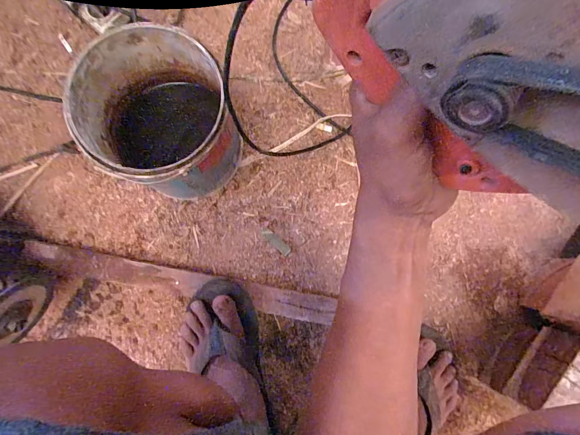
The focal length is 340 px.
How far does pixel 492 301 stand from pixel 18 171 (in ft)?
2.819

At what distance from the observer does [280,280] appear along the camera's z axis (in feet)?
1.824

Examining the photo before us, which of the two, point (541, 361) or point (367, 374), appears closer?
point (367, 374)

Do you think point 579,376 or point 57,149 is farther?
point 57,149

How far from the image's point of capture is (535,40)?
0.092 meters

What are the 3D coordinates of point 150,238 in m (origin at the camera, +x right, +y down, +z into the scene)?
(-0.232, 0.035, 0.558)

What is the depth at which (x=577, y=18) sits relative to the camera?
0.272ft

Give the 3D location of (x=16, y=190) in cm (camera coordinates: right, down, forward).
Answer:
(-46.6, -4.6, 57.2)

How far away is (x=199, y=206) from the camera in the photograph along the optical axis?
56.1 cm

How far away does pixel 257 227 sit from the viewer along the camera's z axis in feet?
1.862

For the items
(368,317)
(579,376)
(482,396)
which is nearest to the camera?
(368,317)

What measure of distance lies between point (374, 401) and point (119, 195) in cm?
51.1

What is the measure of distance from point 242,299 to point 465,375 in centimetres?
40.7

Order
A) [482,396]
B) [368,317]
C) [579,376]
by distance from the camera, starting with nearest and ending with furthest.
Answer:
[368,317], [579,376], [482,396]

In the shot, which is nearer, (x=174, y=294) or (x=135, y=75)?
(x=135, y=75)

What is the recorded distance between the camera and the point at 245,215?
0.564 meters

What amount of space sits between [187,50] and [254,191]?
226 millimetres

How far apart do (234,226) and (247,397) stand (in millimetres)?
257

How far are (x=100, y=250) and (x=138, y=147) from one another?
183mm

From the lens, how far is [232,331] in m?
0.484

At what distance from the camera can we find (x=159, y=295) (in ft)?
1.788

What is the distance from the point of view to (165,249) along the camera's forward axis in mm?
554

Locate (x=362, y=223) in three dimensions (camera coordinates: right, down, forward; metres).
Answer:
(0.049, 0.004, 0.227)
